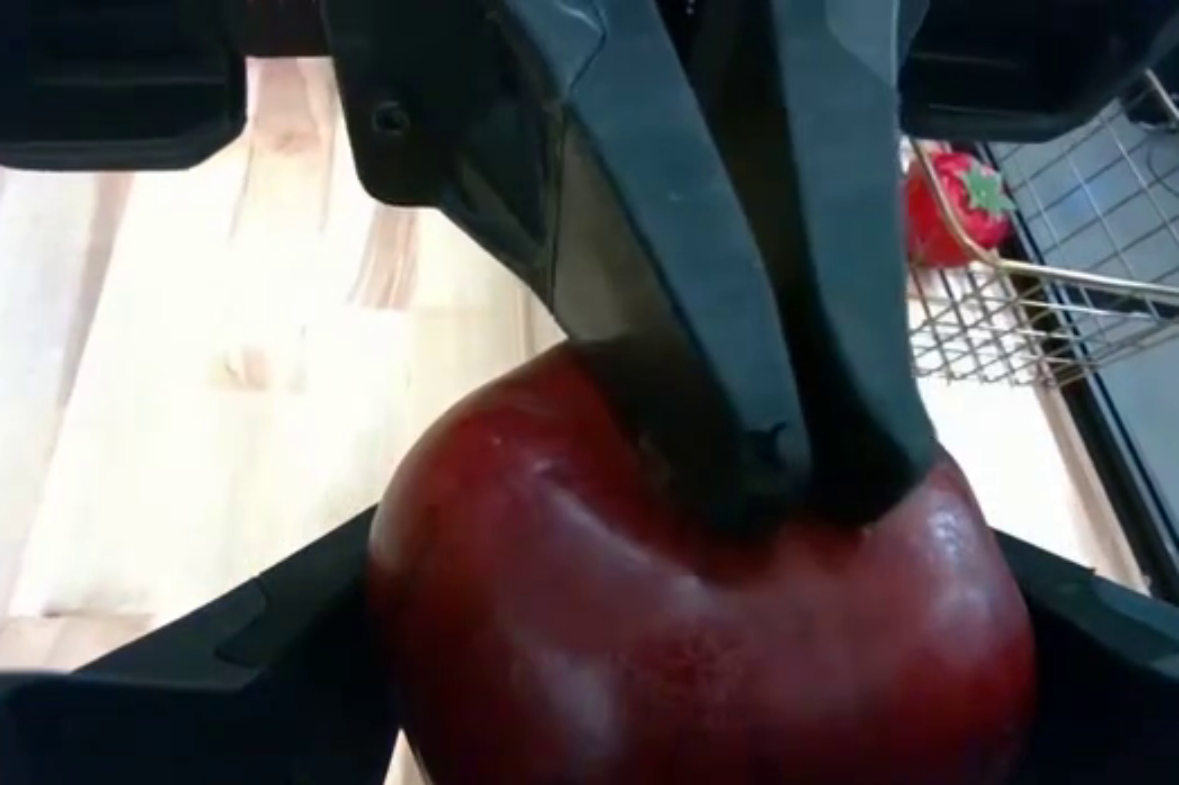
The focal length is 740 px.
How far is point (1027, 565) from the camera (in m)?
0.078
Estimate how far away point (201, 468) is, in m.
0.285
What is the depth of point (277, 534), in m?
0.282
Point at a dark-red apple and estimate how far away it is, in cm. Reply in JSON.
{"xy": [696, 608], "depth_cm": 6.1}
